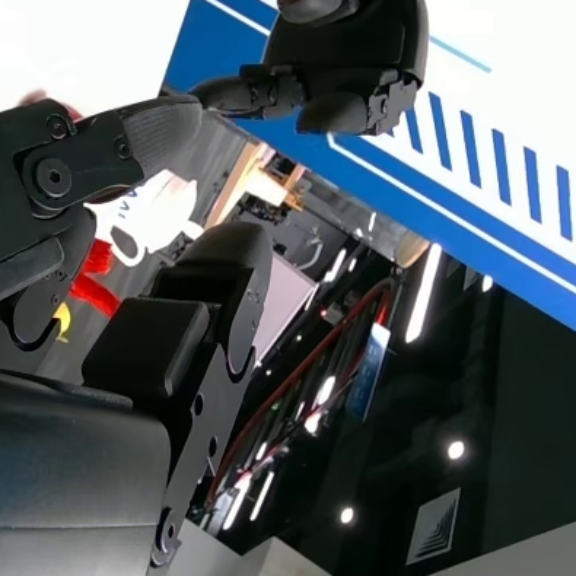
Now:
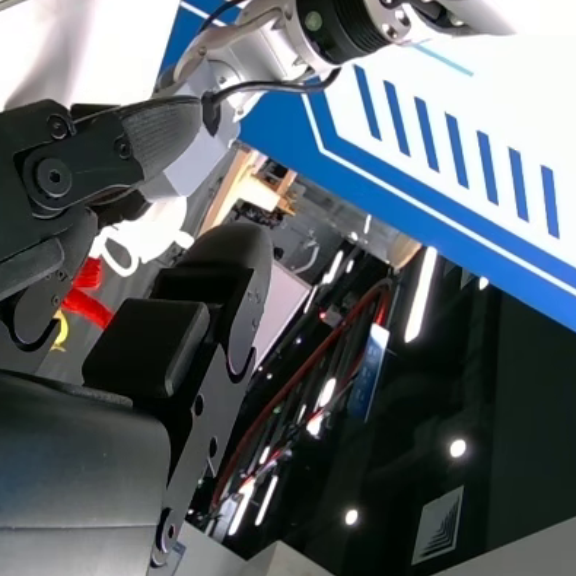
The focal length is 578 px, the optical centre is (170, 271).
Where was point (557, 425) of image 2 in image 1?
[557, 429]
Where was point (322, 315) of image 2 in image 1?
[324, 313]
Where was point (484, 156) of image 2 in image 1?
[498, 155]
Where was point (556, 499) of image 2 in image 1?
[554, 503]
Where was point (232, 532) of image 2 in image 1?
[227, 527]
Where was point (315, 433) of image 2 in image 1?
[313, 431]
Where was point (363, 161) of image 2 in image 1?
[374, 157]
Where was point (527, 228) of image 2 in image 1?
[539, 229]
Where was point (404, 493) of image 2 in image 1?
[401, 493]
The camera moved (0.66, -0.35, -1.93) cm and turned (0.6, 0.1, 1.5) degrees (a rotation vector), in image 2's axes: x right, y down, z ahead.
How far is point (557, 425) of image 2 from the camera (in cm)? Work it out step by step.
In image 1: (557, 429)
Lens distortion: too large to triangulate
Depth ~ 284.7 cm
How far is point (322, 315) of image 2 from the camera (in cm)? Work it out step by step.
In image 1: (324, 313)
Lens distortion: small
With the camera's turn undone = (324, 313) rotated by (-0.6, -0.1, -1.5) degrees = (324, 315)
Disparity in x = 324 - 322 = 2 px, too small to triangulate
Depth ~ 509.7 cm
